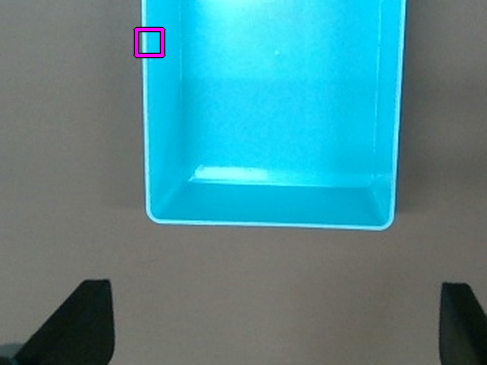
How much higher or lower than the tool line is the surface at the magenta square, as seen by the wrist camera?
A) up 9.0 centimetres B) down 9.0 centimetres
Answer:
A
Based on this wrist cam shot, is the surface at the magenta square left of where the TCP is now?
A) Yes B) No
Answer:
A
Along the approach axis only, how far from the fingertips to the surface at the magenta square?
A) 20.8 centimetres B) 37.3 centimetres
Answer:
B
